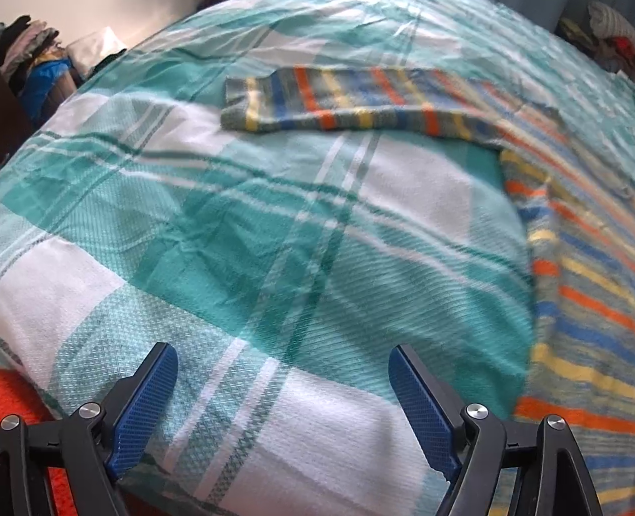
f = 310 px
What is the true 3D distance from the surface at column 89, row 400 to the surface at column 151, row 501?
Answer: Measured point to point, the surface at column 89, row 400 and the surface at column 151, row 501 are 2.1 in apart.
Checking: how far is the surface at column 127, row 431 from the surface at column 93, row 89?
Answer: The surface at column 127, row 431 and the surface at column 93, row 89 sit about 14.7 in from each other.
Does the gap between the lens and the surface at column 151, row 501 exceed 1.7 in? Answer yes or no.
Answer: Yes
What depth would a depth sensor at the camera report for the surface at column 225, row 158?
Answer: Relative to the camera, the surface at column 225, row 158 sits at a depth of 7.3 in.
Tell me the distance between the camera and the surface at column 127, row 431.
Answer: The camera sees the surface at column 127, row 431 at a depth of 2.4 in.
